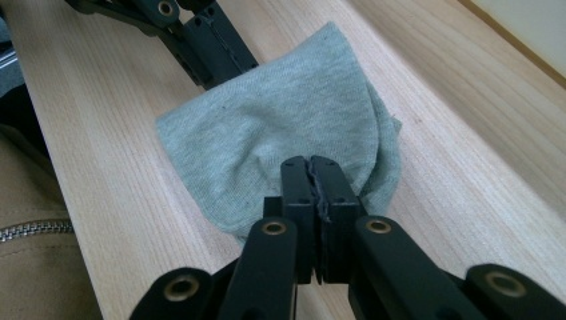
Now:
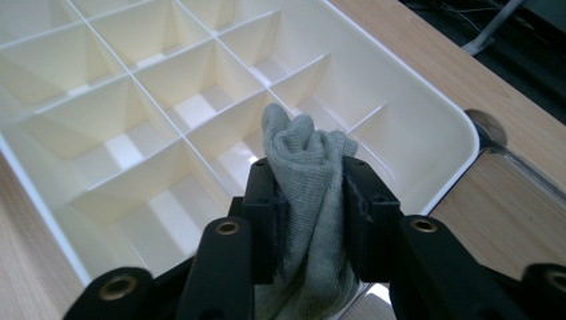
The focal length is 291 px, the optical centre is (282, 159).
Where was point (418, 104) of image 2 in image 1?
out of view
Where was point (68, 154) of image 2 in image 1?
out of view
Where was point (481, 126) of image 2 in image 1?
out of view
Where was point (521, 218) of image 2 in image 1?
out of view
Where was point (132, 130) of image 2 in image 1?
out of view
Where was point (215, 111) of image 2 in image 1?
out of view
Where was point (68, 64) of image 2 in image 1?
out of view
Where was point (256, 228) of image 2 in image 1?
on the gripper
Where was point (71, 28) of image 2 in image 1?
out of view
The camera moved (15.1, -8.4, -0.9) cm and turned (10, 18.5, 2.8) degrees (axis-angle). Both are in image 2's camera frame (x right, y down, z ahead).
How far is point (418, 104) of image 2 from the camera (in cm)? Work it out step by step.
Match in image 1: out of view, so can't triangulate
Estimated depth ≈ 19.3 cm
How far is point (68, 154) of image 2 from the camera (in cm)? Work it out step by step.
Match in image 1: out of view, so can't triangulate
Estimated depth ≈ 18.9 cm
